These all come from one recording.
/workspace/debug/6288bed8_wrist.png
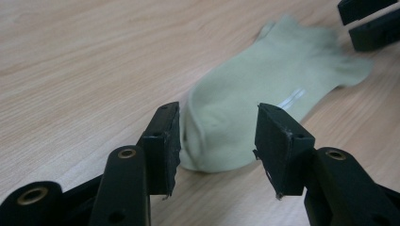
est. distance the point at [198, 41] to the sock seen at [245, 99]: 0.077 meters
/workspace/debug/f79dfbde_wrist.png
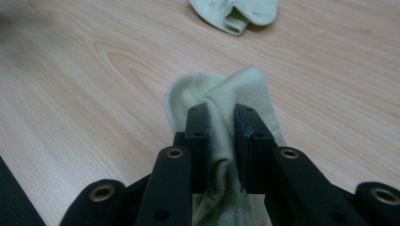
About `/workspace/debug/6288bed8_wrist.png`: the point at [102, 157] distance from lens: 0.140 meters
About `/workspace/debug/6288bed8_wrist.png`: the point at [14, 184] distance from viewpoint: 0.127 meters
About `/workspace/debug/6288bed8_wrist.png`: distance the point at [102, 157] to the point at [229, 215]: 0.094 meters
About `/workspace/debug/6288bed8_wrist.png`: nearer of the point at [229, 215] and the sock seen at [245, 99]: the point at [229, 215]
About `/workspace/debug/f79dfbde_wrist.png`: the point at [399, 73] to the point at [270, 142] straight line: 0.224 meters
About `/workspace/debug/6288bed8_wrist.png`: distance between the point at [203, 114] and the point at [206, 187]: 0.053 meters
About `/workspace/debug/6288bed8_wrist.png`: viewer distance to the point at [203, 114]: 0.157 meters
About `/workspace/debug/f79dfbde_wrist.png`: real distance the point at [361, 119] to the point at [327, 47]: 0.094 meters
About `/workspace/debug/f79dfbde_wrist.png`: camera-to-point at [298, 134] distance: 0.168 meters
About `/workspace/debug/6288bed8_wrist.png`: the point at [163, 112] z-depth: 0.094 meters
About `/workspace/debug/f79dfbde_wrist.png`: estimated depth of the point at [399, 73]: 0.205 meters
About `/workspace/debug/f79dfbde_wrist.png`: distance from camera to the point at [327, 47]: 0.227 meters
